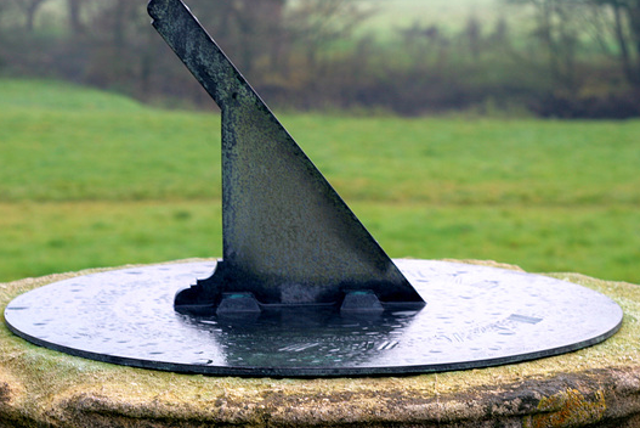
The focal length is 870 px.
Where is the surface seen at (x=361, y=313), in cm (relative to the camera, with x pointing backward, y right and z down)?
(-288, 14, 33)

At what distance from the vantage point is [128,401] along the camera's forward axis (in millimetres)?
2142

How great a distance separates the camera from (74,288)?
3.31 meters

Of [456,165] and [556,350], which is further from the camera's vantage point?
[456,165]

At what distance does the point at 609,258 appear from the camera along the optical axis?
25.4 feet

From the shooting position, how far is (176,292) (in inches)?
123

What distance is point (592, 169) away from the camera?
1208 cm

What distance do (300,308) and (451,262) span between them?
127 centimetres

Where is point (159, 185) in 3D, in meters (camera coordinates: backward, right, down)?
(-11.06, -2.06, -0.37)

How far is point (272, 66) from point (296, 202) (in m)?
16.0

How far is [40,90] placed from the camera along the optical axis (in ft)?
58.9

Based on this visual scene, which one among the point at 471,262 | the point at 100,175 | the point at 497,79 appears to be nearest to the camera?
the point at 471,262

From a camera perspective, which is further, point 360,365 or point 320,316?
point 320,316

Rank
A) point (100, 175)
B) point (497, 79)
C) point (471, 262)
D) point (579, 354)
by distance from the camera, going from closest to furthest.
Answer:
point (579, 354)
point (471, 262)
point (100, 175)
point (497, 79)

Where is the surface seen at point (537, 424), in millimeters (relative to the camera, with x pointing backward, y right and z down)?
(-2203, 549, 533)

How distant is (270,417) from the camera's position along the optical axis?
6.88 feet

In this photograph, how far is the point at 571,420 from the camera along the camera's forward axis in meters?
2.23

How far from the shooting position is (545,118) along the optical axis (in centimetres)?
1753

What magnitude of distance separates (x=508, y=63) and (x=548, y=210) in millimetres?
9156

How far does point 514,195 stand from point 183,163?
181 inches

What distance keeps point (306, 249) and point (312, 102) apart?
15.5 m

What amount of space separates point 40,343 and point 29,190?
8.43 meters

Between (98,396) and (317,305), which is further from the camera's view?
(317,305)
